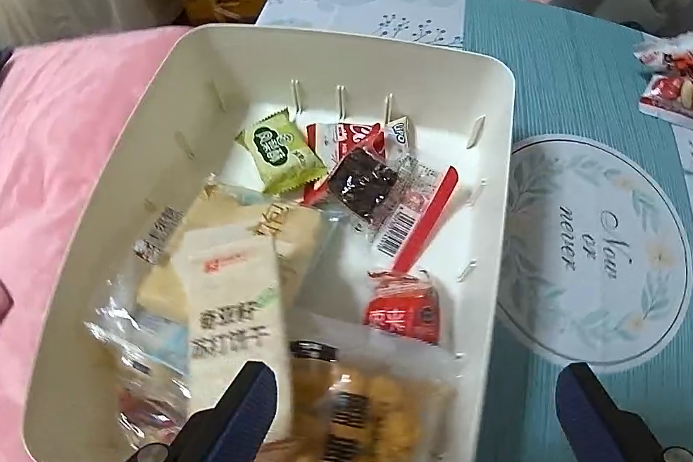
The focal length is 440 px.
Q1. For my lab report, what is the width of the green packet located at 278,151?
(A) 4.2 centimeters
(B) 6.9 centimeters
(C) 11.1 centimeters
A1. A

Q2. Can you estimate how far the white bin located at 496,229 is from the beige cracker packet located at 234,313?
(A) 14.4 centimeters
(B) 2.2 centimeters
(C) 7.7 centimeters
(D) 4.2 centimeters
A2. A

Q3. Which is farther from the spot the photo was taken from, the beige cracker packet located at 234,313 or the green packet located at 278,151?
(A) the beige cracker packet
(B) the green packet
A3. B

